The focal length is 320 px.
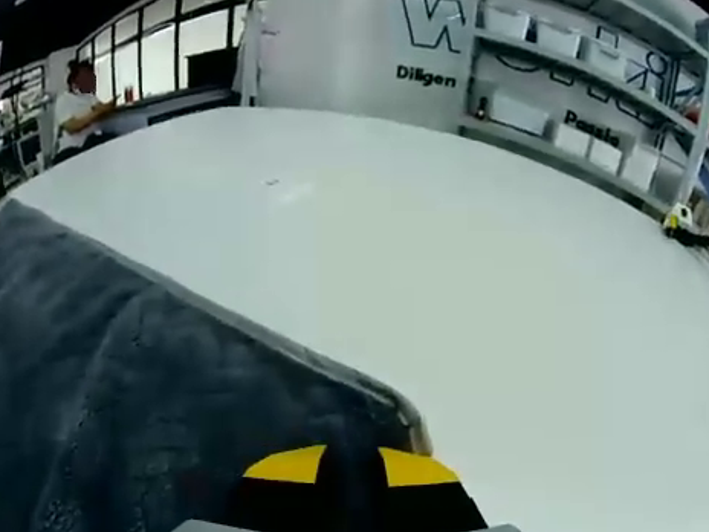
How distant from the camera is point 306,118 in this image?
755 millimetres

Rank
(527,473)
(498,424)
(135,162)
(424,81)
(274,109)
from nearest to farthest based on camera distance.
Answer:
(527,473) → (498,424) → (135,162) → (274,109) → (424,81)

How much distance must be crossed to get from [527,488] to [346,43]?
270.7 cm

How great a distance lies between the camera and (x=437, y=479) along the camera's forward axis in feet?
0.25

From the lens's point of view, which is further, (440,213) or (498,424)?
(440,213)

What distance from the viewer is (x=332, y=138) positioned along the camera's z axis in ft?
1.86

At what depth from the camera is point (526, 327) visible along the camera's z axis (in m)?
0.19

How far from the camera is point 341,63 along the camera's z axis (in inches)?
85.62

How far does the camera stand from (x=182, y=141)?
551mm

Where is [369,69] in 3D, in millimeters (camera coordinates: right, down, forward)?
(124, -1543, 2189)

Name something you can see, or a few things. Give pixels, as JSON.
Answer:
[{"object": "towel", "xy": [66, 395]}]

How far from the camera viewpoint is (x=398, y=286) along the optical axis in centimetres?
21.1

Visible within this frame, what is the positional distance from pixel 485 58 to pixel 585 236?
2193 mm

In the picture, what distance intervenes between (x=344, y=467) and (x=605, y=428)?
5.95 inches

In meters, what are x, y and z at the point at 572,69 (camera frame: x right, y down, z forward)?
(1.356, -1.275, 1.396)

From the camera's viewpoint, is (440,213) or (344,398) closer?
(344,398)

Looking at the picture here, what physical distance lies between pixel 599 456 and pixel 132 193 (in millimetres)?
497

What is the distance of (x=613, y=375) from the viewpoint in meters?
0.16
